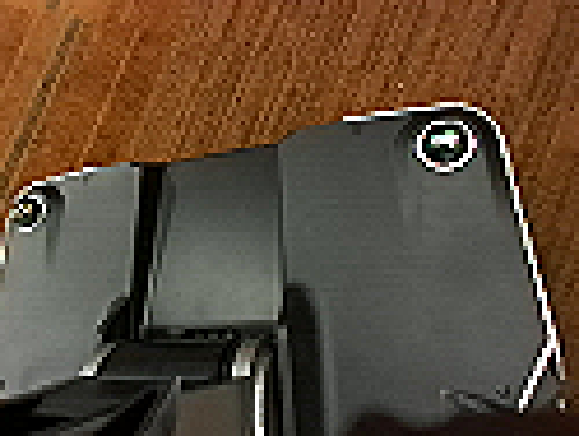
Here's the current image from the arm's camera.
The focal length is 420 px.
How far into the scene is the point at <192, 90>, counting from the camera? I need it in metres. Around 0.838 metres
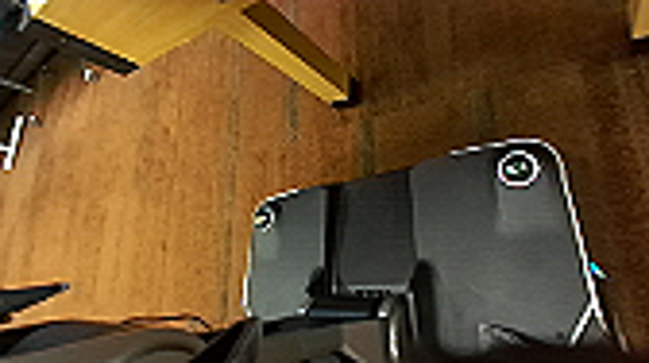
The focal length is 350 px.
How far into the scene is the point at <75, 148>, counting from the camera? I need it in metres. Around 2.558 metres
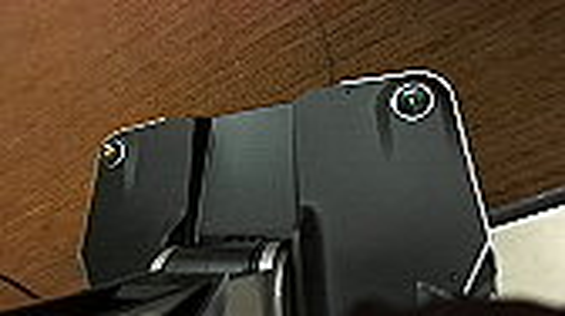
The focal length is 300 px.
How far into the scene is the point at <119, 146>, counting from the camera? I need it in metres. Around 0.572 metres
